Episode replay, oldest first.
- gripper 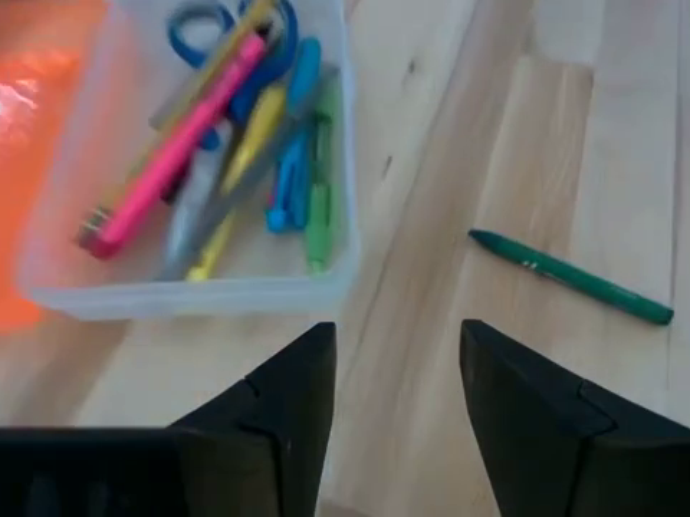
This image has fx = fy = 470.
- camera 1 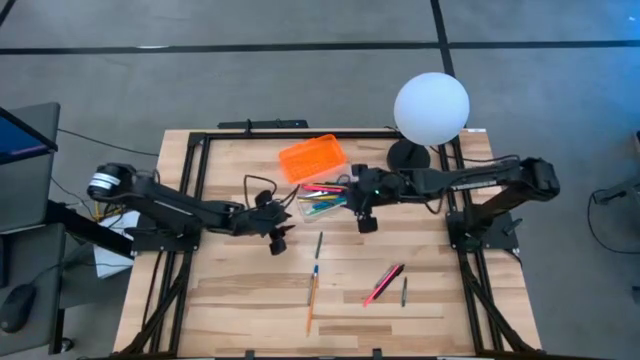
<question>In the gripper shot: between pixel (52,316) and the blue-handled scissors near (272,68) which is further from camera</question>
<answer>blue-handled scissors near (272,68)</answer>
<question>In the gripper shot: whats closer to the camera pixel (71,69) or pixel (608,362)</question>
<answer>pixel (608,362)</answer>
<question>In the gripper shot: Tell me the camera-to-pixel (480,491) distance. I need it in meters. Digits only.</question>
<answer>0.164</answer>
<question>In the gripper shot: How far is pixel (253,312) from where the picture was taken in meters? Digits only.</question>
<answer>0.204</answer>
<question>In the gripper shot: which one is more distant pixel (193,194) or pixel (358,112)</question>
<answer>pixel (358,112)</answer>
